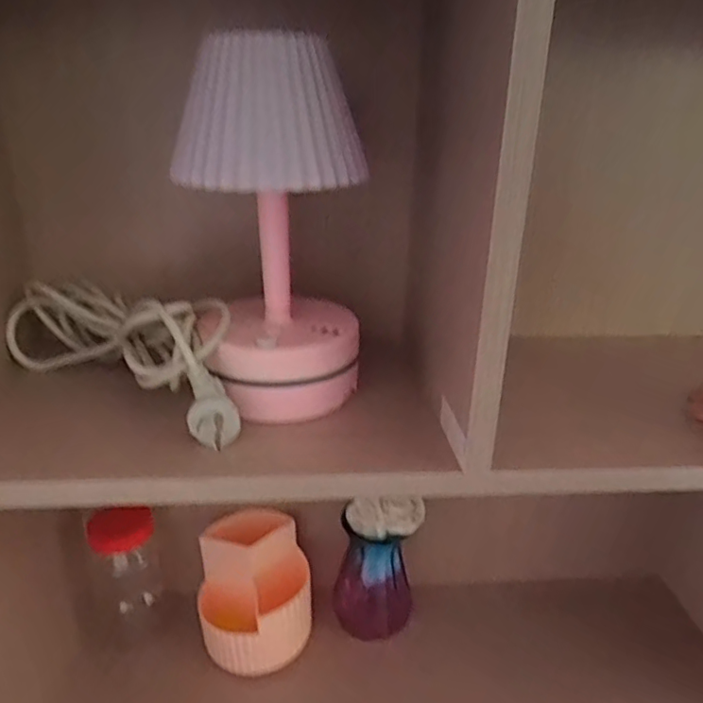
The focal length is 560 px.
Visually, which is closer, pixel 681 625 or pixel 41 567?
pixel 41 567

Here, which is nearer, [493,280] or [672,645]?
[493,280]

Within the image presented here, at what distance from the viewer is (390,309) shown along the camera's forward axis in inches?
22.67

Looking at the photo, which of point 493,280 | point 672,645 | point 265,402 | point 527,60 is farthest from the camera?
point 672,645

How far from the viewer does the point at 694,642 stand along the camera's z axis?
25.78 inches

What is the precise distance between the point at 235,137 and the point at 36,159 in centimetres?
27.3

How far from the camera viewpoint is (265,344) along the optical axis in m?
0.39

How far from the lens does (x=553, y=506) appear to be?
89.2 cm

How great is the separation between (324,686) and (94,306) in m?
0.46

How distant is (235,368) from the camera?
1.292 feet

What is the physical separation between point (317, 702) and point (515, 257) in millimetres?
528

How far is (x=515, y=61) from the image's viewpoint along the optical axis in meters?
0.28

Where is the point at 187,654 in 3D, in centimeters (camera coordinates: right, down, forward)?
(-17.5, 32.2, 59.8)

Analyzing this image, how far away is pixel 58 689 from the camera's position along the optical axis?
1.756 ft

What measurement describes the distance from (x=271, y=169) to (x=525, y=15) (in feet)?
0.52

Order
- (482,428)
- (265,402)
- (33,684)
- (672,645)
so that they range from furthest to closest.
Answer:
(672,645) > (33,684) > (265,402) > (482,428)

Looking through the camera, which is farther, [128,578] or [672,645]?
[672,645]

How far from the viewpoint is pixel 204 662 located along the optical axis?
0.60 metres

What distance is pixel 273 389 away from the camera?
39.4 centimetres

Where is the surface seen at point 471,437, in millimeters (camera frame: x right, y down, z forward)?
(75, 54, 353)

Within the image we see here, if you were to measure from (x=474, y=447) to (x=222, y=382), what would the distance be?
0.18 meters

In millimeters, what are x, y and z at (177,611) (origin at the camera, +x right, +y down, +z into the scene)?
(-190, 284, 613)
